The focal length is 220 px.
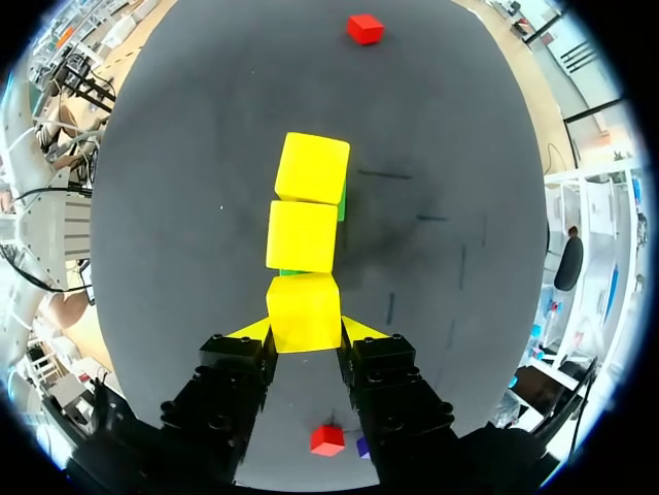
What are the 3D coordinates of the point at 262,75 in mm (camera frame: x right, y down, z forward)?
(-55, -172, 175)

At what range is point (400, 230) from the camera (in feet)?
0.611

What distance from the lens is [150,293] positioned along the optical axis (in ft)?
0.594

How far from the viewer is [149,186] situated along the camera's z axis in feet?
0.579

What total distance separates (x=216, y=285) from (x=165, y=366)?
0.147 metres

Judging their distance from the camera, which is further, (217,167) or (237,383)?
(217,167)

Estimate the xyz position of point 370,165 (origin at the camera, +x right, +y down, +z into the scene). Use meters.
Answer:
(0.050, -0.067, 0.183)

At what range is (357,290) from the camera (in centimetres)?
18.7

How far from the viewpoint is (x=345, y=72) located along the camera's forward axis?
0.582 ft

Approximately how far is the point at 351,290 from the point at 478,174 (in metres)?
0.192

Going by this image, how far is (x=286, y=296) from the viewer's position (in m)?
0.084

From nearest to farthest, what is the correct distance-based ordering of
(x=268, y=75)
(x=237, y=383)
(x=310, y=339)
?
(x=237, y=383)
(x=310, y=339)
(x=268, y=75)

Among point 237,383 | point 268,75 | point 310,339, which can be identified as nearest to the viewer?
point 237,383

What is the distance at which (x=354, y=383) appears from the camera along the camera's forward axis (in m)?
0.063

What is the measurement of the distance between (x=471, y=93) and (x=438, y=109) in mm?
86

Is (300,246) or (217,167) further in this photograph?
(217,167)

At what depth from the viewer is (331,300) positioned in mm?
85

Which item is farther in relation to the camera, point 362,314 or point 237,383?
point 362,314

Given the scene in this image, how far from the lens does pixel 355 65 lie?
0.582 ft

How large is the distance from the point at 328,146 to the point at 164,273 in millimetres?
197

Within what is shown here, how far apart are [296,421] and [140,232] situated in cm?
27.9

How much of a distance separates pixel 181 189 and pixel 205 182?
1.08 inches

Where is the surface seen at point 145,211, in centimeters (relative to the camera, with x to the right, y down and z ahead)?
(-17.8, -3.0, 17.7)
